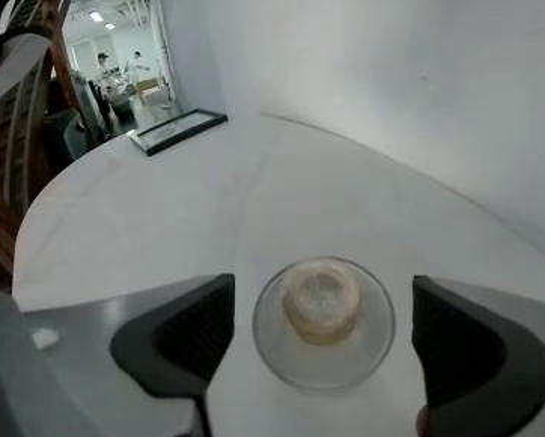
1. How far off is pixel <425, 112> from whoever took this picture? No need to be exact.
About 21 centimetres
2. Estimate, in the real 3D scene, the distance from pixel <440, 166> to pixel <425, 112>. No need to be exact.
About 7 centimetres
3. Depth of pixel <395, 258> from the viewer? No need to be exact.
About 19 centimetres
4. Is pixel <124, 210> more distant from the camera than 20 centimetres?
Yes
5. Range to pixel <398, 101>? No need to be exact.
About 24 centimetres
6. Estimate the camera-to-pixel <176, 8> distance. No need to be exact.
About 121 centimetres
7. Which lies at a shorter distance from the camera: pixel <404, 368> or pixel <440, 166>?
Pixel <404, 368>
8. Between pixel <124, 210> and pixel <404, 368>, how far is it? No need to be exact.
About 37 centimetres
